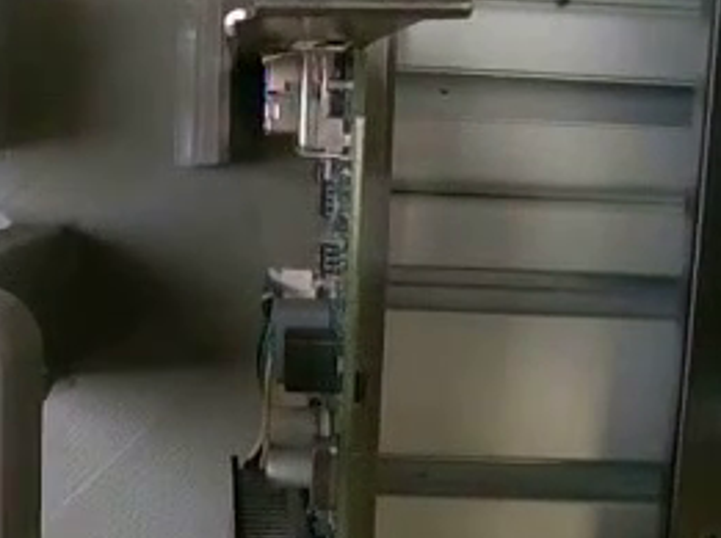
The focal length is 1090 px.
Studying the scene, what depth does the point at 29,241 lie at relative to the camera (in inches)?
6.78

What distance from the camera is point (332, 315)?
0.488 ft

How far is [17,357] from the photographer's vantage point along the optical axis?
77mm

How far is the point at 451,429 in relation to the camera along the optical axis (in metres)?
0.232

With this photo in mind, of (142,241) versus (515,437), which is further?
(515,437)

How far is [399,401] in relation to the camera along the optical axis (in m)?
0.230

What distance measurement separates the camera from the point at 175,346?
0.214 metres

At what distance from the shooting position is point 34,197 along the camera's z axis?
0.680 ft

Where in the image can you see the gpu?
[319, 266]

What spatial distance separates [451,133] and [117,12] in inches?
2.82

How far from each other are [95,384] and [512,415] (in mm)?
87

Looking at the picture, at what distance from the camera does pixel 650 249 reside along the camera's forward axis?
236 mm

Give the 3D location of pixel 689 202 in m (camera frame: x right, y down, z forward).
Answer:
(0.062, -0.013, 0.222)

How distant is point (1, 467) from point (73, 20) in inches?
5.88

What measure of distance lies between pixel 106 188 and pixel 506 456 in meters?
0.100

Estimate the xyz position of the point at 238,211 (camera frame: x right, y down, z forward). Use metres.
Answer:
(-0.024, -0.011, 0.215)
